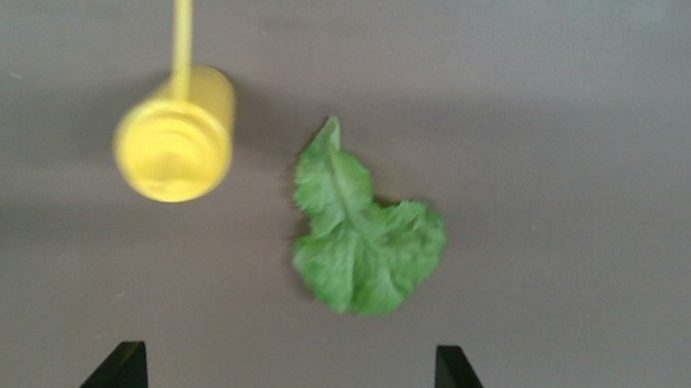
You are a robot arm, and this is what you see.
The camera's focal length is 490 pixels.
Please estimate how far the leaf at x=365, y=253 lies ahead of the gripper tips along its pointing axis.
227 mm.
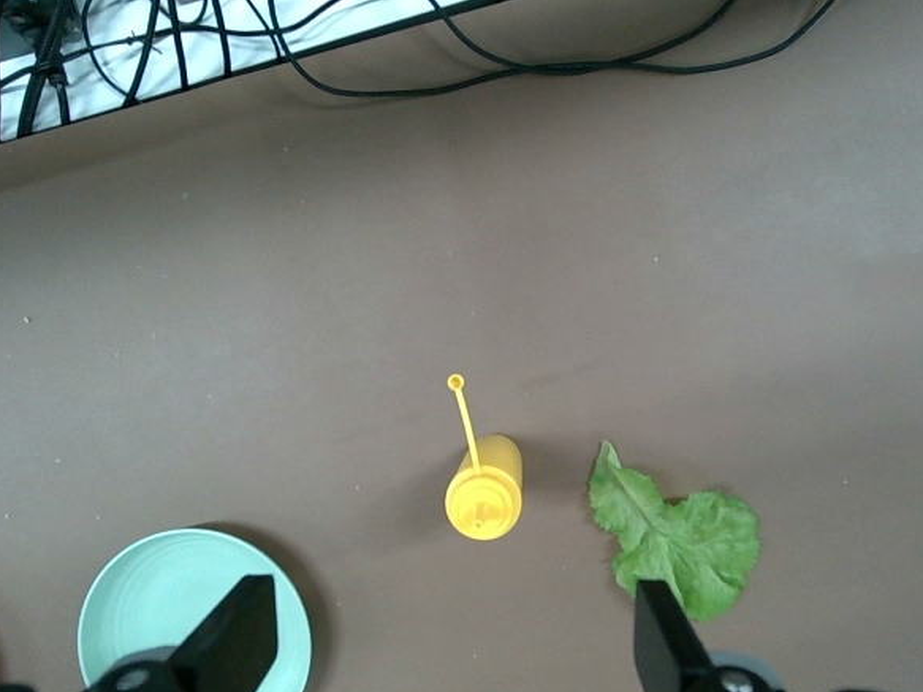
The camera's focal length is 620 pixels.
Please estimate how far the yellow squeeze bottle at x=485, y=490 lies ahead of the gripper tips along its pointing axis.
201 mm.
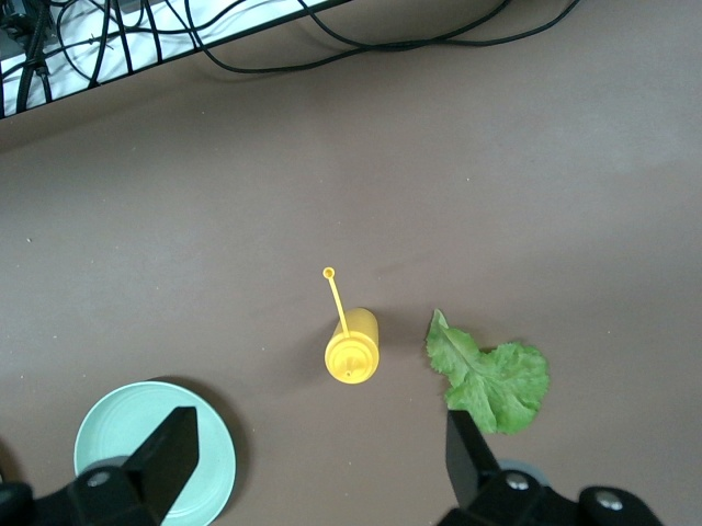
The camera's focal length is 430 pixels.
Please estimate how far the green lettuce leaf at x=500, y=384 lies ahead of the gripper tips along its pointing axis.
315 mm.
